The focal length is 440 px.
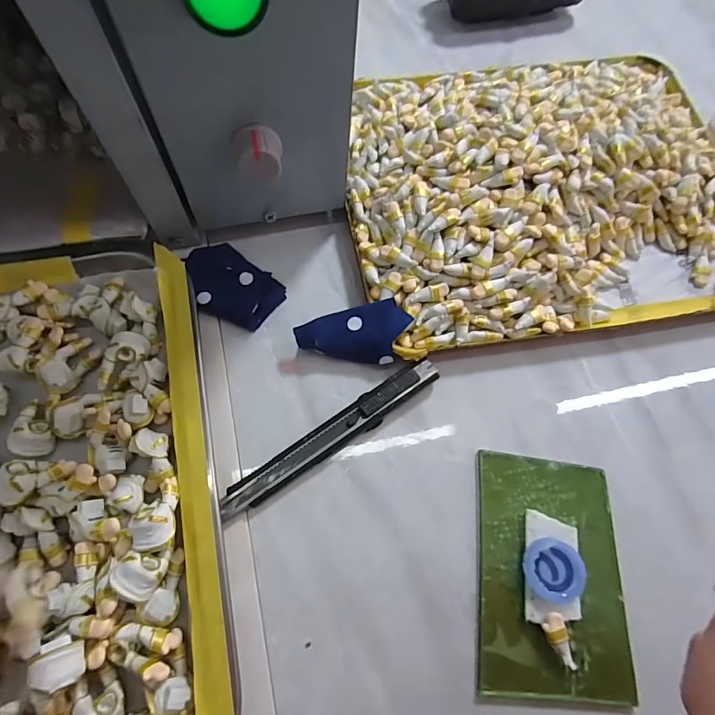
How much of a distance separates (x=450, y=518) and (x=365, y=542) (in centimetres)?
4.5

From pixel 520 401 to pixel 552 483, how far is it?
44 millimetres

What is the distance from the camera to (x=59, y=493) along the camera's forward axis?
0.626 ft

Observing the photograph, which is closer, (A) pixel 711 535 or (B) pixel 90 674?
(B) pixel 90 674

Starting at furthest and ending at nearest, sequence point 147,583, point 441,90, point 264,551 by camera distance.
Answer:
point 441,90 > point 264,551 > point 147,583

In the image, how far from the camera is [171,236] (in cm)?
24.8

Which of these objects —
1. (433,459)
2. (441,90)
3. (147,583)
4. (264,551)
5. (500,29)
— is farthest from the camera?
(500,29)

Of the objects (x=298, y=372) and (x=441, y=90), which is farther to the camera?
(x=441, y=90)

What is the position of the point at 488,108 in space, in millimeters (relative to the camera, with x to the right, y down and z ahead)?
(81, -156, 280)

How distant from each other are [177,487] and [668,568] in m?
0.240

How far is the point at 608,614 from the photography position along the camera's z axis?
0.668ft

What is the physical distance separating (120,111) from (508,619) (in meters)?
0.275

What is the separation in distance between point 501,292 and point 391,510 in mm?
128

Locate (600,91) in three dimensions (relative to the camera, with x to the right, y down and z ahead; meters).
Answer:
(0.156, -0.172, 0.292)

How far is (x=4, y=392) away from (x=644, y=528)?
1.076 feet

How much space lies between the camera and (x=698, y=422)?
0.795ft

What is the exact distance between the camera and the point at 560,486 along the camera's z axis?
22.2 cm

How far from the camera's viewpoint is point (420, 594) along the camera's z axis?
205 mm

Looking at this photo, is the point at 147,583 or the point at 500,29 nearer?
the point at 147,583

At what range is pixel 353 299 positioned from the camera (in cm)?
25.7

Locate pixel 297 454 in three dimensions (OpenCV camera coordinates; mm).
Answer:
(-31, 49, 218)

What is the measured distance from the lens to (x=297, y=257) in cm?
26.3

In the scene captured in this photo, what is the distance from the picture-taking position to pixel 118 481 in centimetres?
20.0
